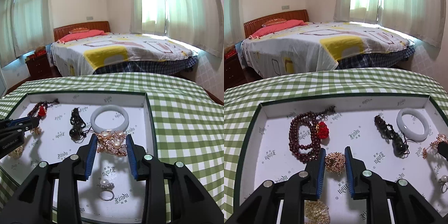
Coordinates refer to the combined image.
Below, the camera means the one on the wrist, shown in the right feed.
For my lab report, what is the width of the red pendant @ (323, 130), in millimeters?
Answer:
It's about 17 millimeters across.
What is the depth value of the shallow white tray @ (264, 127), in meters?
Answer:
0.172 meters.
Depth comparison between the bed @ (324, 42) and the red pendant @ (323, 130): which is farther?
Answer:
The bed is the farther one.
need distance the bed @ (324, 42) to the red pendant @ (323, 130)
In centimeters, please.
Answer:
Straight line: 31.1 centimeters.
